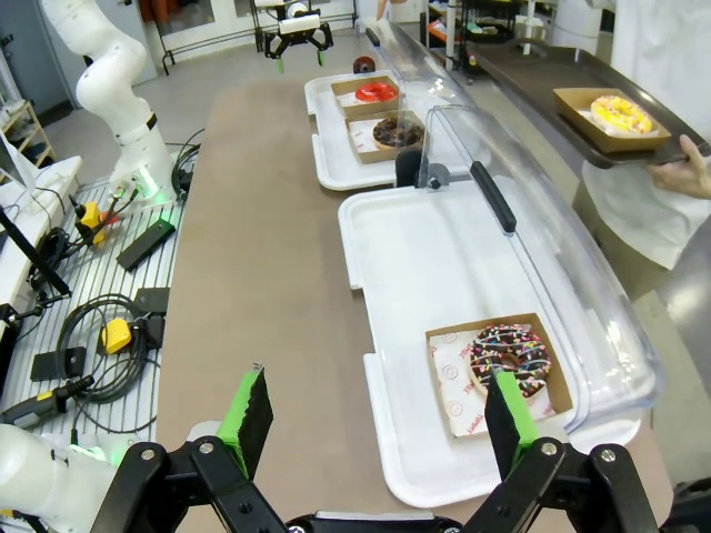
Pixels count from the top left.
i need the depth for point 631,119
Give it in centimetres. Measured from the camera, point 631,119 is 42.3 cm away.
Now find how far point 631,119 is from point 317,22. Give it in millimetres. As the crow flies, point 317,22 to point 631,119 is 597 mm.
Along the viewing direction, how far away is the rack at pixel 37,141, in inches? In this image, the depth of the rack at pixel 37,141 is roughly 106.6 in.
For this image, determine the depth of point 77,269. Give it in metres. Measured from the camera, point 77,269 is 0.816 m away.
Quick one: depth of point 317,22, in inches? The z-distance from the camera to point 317,22 is 27.4 in.
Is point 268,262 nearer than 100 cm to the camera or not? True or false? True
